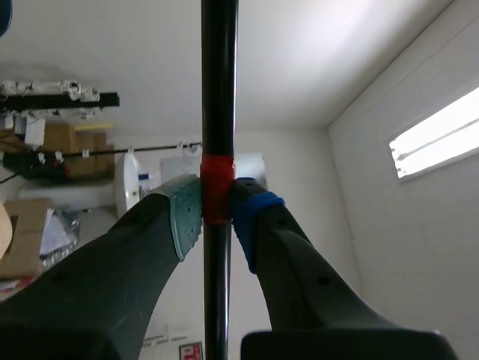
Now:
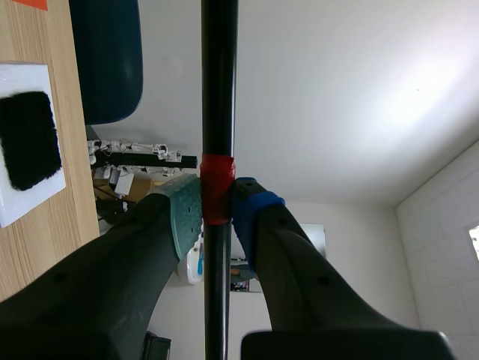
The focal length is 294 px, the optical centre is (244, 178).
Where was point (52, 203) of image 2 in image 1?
out of view
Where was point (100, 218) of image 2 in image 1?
[13, 175]
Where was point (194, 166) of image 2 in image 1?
[118, 104]
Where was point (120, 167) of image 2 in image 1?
[25, 113]
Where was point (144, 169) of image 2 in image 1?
[57, 113]
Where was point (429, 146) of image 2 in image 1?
[357, 63]
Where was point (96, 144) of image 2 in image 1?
out of view
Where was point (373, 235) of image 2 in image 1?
[309, 156]
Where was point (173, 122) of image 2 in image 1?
[80, 52]
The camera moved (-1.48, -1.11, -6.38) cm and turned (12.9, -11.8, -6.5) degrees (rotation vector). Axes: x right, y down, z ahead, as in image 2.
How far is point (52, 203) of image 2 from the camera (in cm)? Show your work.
In image 1: out of view, so can't triangulate
Depth by eye ~ 48.3 cm
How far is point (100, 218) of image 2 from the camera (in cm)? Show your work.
In image 1: (13, 175)
Lens distortion: small
Corrected for the turn = (13, 175) rotated by (-12.9, 11.8, 6.5) degrees = (94, 218)
Disparity in x = 94 - 100 = -6 px, too small to triangulate
Depth by eye ~ 208.1 cm
